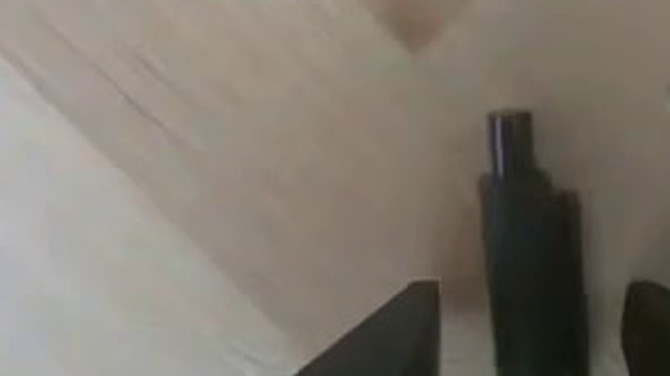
Q: Using depth, how far is the spot at (x=141, y=28) from the black pen at (x=526, y=331)? Roughly is fine.
A: 7 cm
Q: The spot at (x=195, y=306) from the tabletop at (x=53, y=84), distance? Roughly is fine.
A: 4 cm
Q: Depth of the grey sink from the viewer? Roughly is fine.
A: I can't answer that: there isn't a grey sink in the photo.
